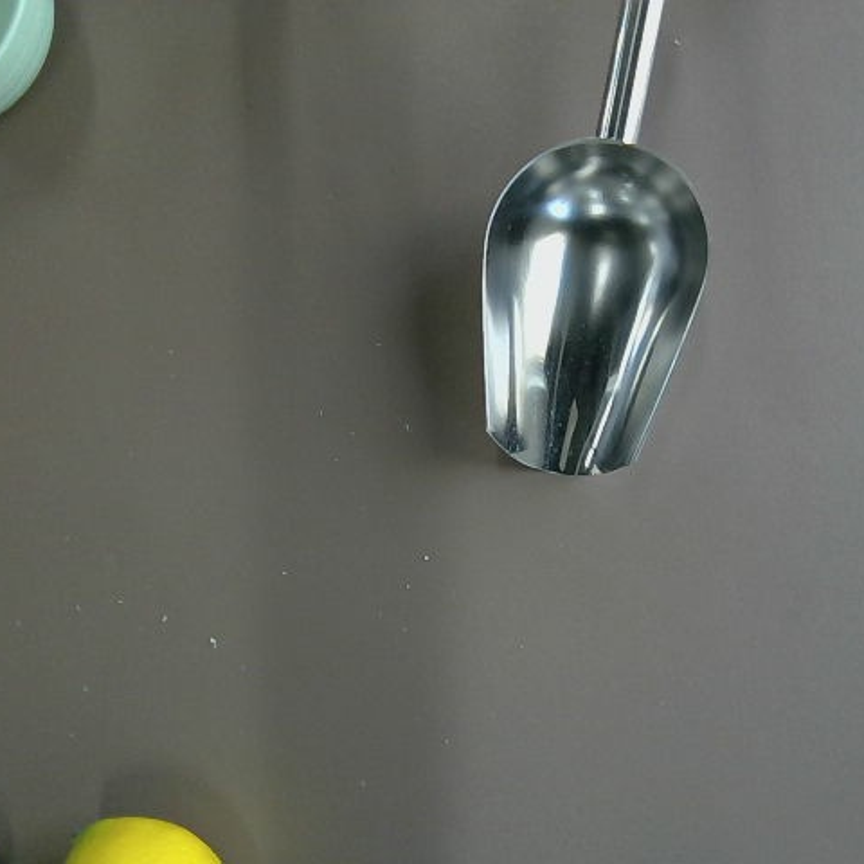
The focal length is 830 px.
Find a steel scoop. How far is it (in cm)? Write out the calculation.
Pixel: (596, 233)
Endpoints: (486, 237), (706, 237)
Size in the image = 706 - 486 = 220 px
Actual size ≈ 9.4 cm
Distance from the camera = focal length * actual size / size in the image = 830 * 9.4 / 220 = 35.5 cm
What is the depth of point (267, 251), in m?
0.412
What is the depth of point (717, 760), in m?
0.380
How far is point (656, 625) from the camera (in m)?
0.386
